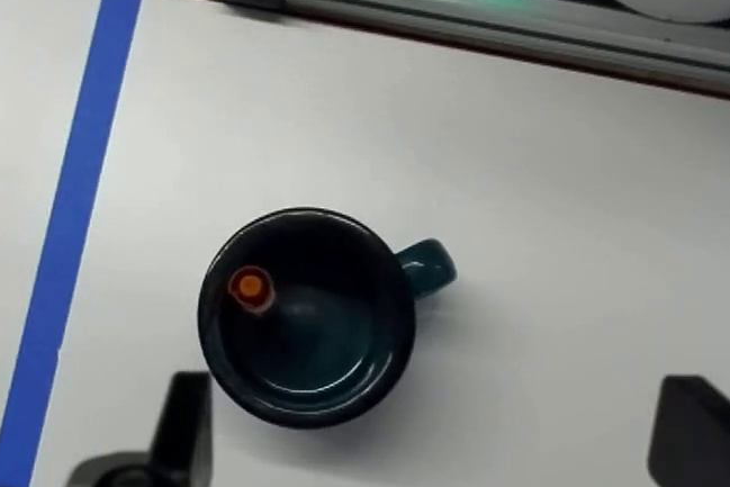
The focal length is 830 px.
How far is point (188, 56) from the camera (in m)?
0.49
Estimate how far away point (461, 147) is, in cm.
48.3
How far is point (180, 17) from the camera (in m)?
0.49
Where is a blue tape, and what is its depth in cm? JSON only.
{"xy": [42, 337], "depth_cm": 47.7}
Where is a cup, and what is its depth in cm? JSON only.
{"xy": [312, 292], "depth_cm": 46.6}
